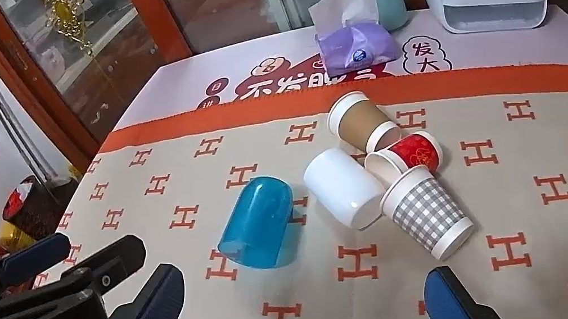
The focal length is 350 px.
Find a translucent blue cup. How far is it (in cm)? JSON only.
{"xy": [253, 236], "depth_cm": 39.7}
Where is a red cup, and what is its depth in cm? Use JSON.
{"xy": [418, 149], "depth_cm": 39.5}
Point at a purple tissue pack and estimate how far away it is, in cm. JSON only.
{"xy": [359, 45], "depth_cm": 60.6}
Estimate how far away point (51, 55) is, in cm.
105.1
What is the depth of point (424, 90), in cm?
54.8
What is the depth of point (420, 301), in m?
0.338
